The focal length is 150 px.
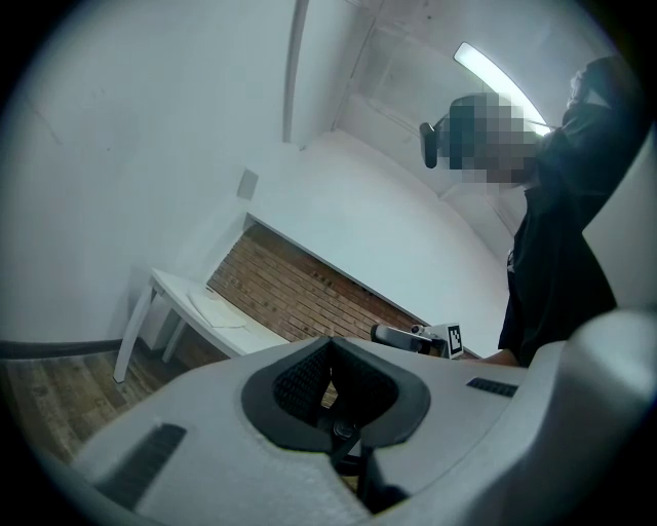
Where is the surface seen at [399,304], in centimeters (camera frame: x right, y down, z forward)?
(62.3, 37.4, 123.6)

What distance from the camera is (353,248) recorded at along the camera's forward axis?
4.251 ft

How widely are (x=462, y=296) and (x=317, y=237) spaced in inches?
70.14

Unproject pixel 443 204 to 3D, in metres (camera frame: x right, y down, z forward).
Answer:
(1.673, -0.807, 1.849)

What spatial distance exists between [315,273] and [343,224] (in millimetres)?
495

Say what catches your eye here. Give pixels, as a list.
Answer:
- table [175,290]

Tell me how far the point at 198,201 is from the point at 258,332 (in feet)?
3.045

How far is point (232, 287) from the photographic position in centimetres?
111.1

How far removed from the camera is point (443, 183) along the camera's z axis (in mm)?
1628

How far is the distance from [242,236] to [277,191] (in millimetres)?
505

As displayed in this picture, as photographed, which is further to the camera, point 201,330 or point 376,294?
point 376,294

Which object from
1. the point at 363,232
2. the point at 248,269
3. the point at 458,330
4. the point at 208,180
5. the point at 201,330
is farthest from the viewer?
the point at 363,232

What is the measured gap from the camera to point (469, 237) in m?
1.829

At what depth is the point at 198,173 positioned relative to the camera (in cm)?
68.6

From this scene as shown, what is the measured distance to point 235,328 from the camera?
2.225ft

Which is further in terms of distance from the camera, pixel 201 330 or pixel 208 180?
pixel 208 180

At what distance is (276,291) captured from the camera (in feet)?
3.900

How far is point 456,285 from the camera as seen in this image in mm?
1478
